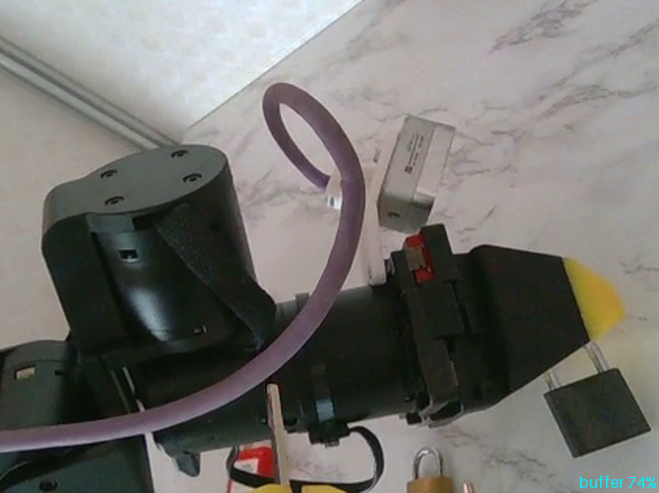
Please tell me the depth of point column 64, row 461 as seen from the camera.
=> 20.4 cm
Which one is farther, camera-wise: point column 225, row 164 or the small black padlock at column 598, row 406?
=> the small black padlock at column 598, row 406
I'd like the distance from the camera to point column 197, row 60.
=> 77.9 cm
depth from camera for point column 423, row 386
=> 22.3 cm
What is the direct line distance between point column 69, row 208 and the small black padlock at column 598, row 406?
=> 22.3 cm
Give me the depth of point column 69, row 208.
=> 19.5 cm
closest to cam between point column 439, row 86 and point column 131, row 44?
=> point column 439, row 86
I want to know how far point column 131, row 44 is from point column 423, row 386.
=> 69.1 cm
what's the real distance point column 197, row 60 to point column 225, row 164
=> 62.0 cm
